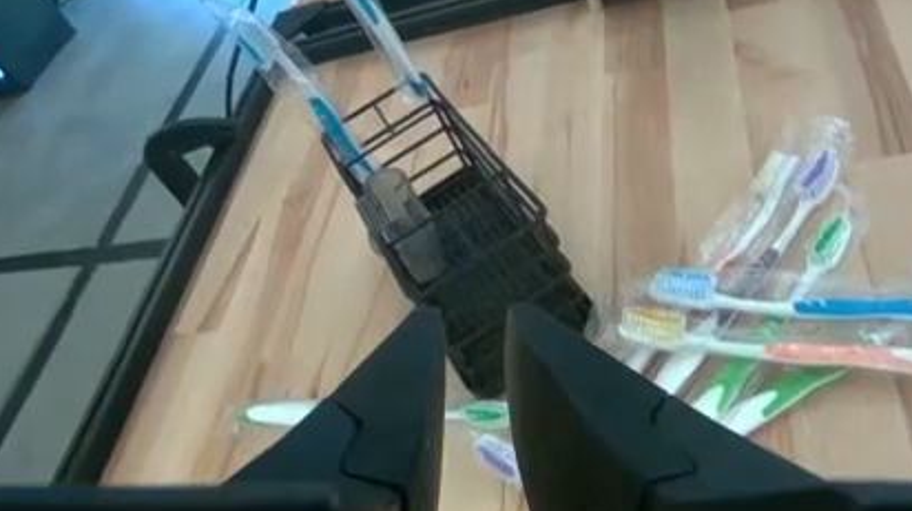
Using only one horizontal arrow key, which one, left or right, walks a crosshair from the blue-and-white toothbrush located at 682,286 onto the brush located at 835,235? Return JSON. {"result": "right"}
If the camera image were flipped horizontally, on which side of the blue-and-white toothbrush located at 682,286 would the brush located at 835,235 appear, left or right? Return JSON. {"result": "left"}
